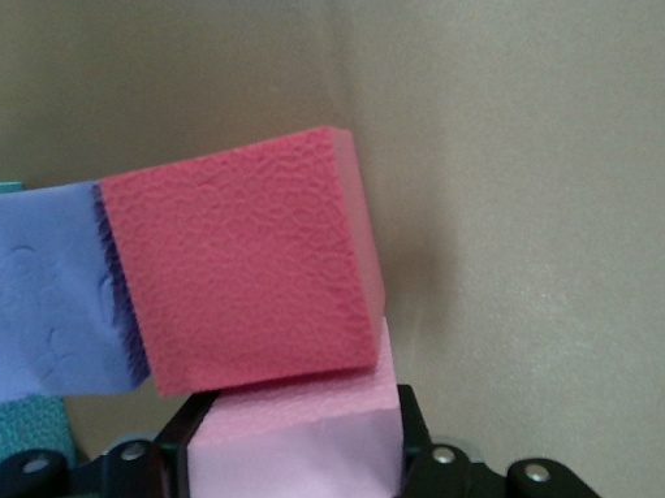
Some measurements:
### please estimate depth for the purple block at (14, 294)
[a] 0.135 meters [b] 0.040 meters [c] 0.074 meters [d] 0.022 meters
[a]

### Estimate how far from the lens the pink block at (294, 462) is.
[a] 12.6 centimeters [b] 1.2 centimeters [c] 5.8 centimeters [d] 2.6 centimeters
[a]

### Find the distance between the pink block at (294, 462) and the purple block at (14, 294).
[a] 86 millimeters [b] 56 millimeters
[a]

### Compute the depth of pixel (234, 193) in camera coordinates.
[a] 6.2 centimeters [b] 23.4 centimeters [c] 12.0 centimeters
[c]

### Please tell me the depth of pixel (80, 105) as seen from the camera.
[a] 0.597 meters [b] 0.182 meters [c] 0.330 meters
[b]

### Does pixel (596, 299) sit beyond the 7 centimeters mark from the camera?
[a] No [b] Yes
[b]

